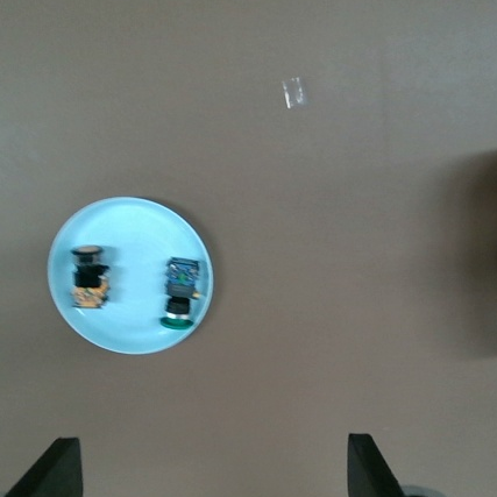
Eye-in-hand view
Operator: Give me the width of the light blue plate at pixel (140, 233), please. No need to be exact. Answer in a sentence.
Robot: The real width of the light blue plate at pixel (140, 233) is roughly 7 in.
